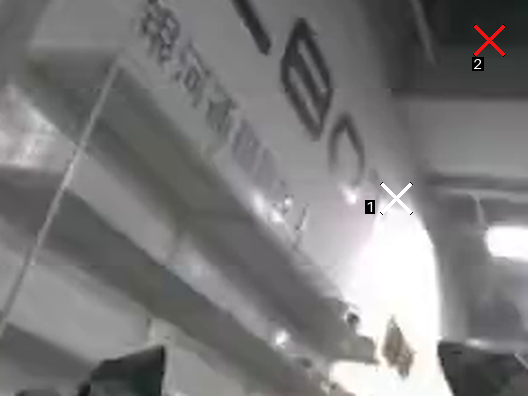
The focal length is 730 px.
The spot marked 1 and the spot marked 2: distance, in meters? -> 1.04
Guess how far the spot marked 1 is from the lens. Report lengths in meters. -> 4.32
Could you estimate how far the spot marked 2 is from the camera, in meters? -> 4.15
